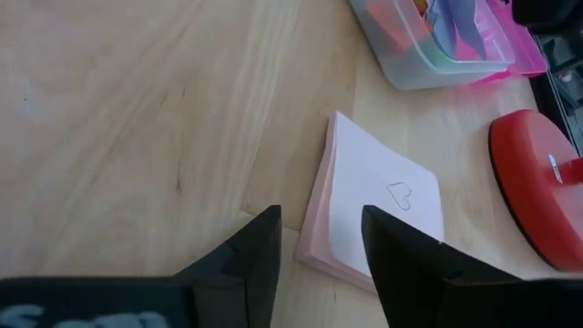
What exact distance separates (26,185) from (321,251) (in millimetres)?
89

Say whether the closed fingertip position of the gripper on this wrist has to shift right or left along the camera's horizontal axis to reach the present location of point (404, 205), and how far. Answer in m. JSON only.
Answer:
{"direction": "right", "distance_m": 0.043}

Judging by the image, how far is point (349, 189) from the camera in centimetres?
12.5

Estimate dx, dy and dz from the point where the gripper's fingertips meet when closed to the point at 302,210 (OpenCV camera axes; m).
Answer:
(-0.007, -0.001, 0.011)

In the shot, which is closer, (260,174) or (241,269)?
(241,269)

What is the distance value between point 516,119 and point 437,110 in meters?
0.090

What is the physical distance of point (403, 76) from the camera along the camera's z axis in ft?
0.598

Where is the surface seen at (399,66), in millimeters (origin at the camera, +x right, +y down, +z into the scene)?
(65, -61, 179)

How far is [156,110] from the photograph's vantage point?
99mm

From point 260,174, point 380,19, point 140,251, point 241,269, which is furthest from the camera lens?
point 380,19

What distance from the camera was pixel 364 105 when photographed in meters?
0.167

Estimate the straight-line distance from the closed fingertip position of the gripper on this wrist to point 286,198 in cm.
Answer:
1.6

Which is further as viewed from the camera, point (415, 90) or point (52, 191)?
point (415, 90)

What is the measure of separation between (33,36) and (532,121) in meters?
0.332

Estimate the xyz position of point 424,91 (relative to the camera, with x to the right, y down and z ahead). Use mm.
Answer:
(96, -54, 214)

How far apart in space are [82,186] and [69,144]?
0.042 feet

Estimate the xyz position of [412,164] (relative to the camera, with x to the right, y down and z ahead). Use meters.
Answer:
(0.066, -0.001, 0.162)

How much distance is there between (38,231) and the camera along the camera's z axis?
73 mm

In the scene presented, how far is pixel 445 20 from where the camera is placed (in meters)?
0.190

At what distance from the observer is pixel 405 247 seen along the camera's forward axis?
0.237 feet

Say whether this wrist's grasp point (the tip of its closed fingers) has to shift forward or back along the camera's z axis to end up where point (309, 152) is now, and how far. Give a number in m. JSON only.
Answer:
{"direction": "forward", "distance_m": 0.023}

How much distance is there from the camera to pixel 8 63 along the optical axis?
8.1 centimetres

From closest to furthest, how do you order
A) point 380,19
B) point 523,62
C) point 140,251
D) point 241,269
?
point 241,269 < point 140,251 < point 380,19 < point 523,62

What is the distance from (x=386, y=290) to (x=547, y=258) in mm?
233

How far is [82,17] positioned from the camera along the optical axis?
0.314 ft

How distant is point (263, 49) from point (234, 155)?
5.7 centimetres

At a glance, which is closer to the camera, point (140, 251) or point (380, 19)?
point (140, 251)
